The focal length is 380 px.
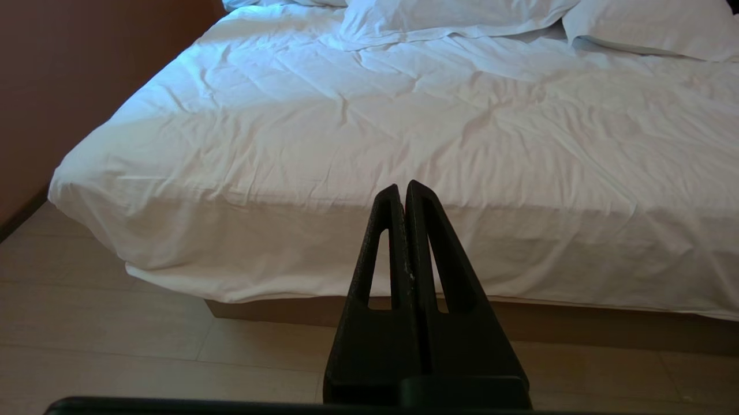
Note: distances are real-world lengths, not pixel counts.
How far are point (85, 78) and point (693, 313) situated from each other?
227.1cm

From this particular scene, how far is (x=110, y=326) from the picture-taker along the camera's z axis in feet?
3.902

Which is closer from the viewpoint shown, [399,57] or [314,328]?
[399,57]

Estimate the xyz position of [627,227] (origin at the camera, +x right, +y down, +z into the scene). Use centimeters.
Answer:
(43.8, 2.2, 60.3)

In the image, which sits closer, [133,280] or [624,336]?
[624,336]

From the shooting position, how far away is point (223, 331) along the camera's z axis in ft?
3.704

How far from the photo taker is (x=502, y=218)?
0.631 metres

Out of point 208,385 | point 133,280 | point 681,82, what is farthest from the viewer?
point 133,280

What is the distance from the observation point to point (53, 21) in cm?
153.5

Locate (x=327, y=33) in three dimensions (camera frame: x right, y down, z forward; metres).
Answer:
(-0.105, -0.556, 1.145)

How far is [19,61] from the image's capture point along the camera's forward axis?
1.424 meters

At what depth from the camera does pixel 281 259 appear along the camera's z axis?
0.754 meters

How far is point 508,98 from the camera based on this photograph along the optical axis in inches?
32.15

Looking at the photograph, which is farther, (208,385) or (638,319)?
(208,385)

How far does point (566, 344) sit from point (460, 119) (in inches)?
27.38

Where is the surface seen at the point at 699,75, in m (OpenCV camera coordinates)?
(0.809, -0.330, 0.869)

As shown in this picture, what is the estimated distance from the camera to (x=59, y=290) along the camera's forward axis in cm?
129.7

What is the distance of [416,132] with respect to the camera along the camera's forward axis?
73.2 cm

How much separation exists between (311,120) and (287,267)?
30.6 cm

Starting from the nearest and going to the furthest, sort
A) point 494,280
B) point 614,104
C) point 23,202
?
point 494,280, point 614,104, point 23,202

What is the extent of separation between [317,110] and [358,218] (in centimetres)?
28.8

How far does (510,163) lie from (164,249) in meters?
0.695

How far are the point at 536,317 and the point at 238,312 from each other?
32.80 inches
